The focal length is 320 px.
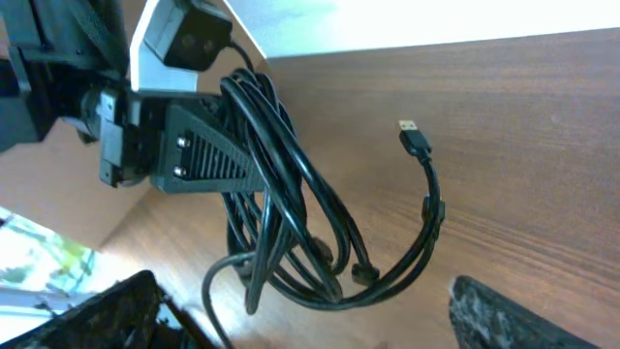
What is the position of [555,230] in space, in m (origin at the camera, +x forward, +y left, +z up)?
(0.361, -0.288, -0.065)

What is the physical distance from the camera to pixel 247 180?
20.7cm

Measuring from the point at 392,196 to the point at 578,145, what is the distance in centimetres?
24.9

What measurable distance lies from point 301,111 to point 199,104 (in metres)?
0.593

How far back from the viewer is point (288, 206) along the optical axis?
0.521 ft

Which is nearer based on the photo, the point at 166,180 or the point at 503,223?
the point at 166,180

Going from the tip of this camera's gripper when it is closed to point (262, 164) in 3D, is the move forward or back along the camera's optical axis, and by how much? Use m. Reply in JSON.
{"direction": "forward", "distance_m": 0.072}

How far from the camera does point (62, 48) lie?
220 millimetres

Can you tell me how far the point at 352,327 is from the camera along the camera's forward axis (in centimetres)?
40.8

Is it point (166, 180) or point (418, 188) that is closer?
point (166, 180)

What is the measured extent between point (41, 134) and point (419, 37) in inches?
28.01

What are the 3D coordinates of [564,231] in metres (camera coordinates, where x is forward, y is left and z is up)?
(0.356, -0.294, -0.066)

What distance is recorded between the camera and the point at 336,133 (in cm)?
67.0

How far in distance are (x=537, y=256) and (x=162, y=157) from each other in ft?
1.312

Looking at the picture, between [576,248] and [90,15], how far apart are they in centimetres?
49.9

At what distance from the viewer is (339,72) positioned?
82.3 cm

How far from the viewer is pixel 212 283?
58.1 cm

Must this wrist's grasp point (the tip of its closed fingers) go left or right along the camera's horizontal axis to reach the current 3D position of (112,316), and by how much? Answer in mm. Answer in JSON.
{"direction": "left", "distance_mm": 45}

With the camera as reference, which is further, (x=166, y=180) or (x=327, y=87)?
(x=327, y=87)

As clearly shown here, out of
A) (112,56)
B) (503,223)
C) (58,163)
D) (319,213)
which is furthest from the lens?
(58,163)

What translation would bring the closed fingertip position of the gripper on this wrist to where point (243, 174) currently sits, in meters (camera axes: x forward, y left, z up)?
(0.113, 0.042, 0.034)

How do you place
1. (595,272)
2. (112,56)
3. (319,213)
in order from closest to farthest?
(112,56) < (595,272) < (319,213)

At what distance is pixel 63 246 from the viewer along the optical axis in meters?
2.321

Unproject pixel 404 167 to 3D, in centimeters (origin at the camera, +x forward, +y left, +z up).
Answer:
(52.5, -16.2, 1.1)

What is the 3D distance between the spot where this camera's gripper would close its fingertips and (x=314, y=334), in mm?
381

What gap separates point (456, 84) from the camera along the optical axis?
584mm

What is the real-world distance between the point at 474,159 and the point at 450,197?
7.3 cm
